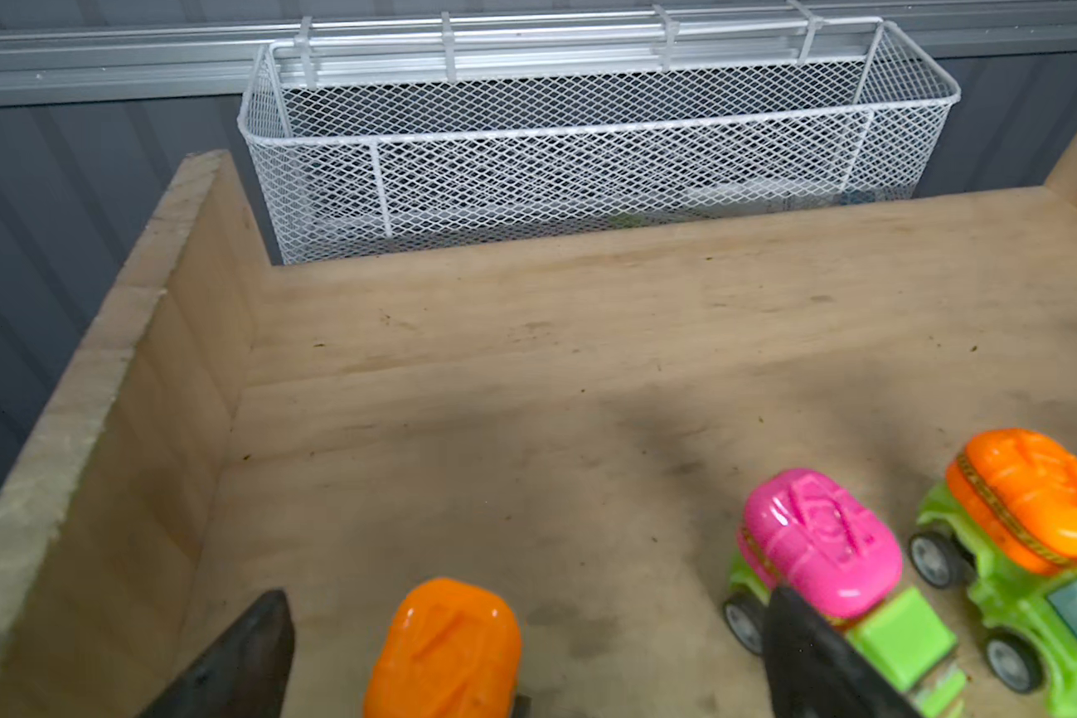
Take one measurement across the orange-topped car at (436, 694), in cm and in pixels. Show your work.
Actual size ≈ 2.5 cm
Edges: (368, 683), (514, 707)
Apparent size = sqrt((514 - 368)^2 + (707 - 683)^2) = 148 px
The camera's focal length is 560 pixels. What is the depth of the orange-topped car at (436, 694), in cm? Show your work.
Depth = focal length * actual size / apparent size = 560 * 2.5 / 148 = 9.5 cm
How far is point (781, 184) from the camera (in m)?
0.32
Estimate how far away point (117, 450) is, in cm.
11.9
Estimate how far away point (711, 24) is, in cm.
36.2
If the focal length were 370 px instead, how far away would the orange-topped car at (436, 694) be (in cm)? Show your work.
Depth = focal length * actual size / apparent size = 370 * 2.5 / 148 = 6.2 cm
